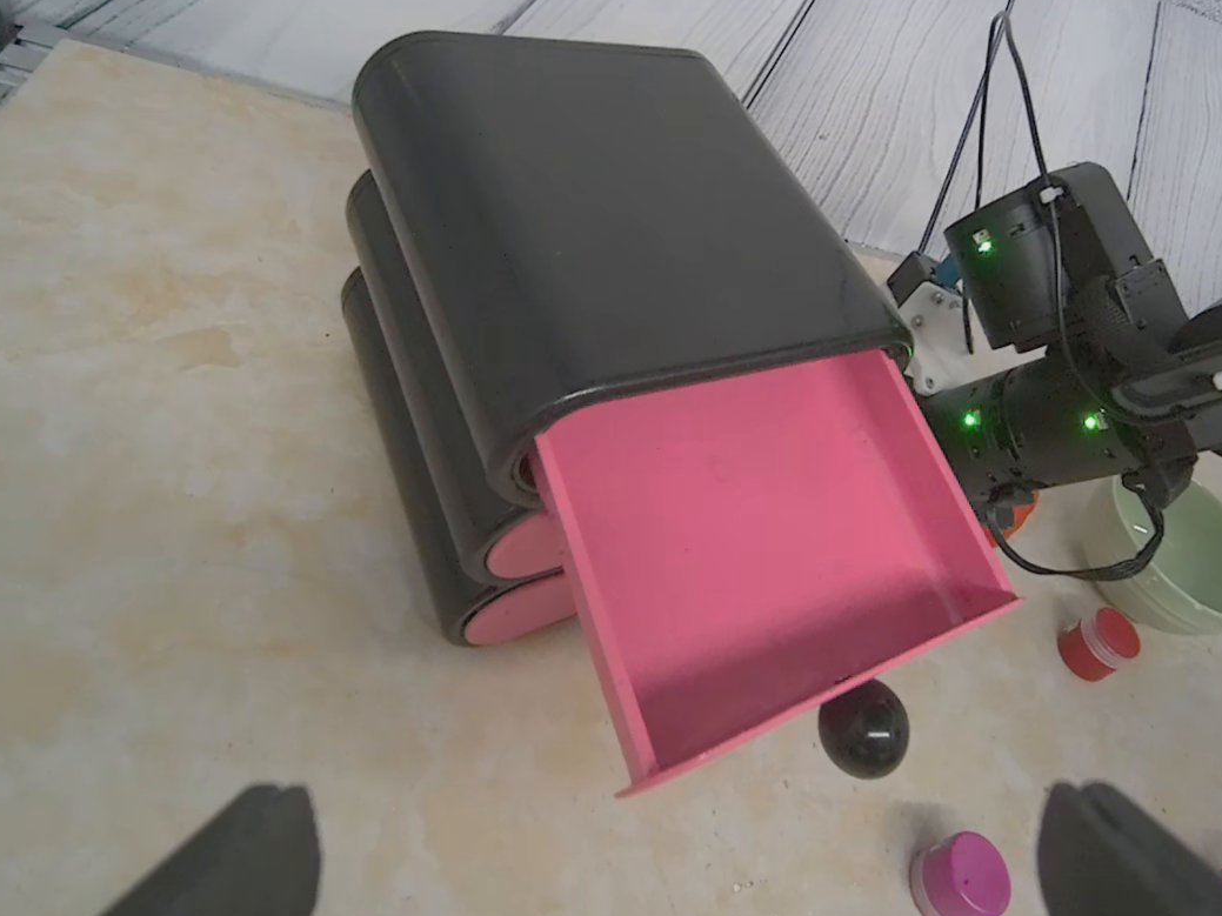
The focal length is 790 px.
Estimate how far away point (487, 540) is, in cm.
29.2
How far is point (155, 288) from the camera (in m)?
0.42
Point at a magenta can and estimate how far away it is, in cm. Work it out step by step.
Pixel: (961, 882)
Edge pixels: (913, 898), (1005, 865)
Size in pixels = √((1005 - 913)² + (898 - 865)²) = 98 px
Actual size ≈ 4.4 cm
Distance from the camera = focal length × actual size / size in pixels = 790 × 4.4 / 98 = 35.5 cm
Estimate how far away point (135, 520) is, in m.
0.35
